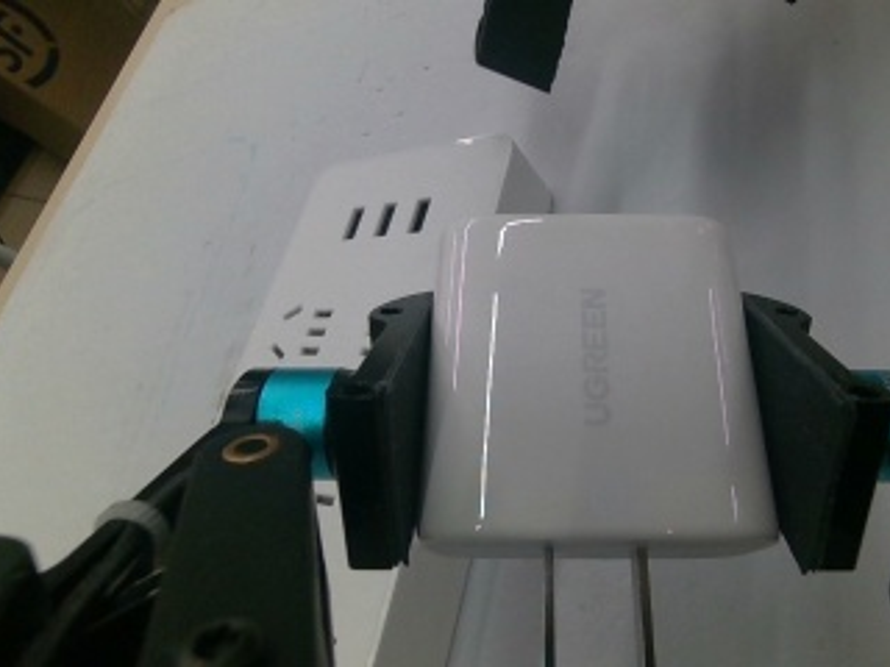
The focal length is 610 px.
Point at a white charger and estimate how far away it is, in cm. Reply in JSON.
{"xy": [596, 454], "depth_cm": 7.0}
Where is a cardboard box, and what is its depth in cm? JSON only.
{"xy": [43, 48], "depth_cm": 195.9}
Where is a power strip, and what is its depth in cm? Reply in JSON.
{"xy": [387, 201], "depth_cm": 20.0}
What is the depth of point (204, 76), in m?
0.40
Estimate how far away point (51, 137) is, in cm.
211.3
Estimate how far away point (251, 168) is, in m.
0.32
